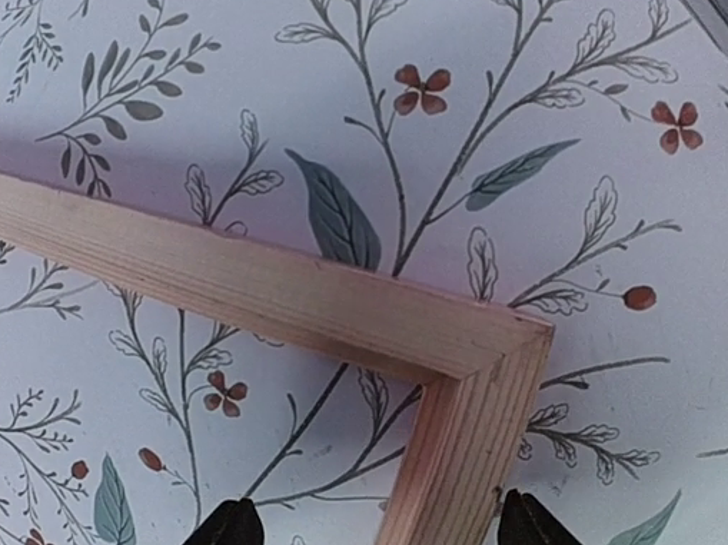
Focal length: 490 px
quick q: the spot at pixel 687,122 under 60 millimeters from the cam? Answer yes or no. No
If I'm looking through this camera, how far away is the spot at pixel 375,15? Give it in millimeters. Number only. 108
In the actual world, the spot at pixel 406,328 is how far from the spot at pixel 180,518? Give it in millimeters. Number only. 89
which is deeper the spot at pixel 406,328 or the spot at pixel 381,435 spot at pixel 381,435
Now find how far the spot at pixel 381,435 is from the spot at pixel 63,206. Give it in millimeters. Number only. 93
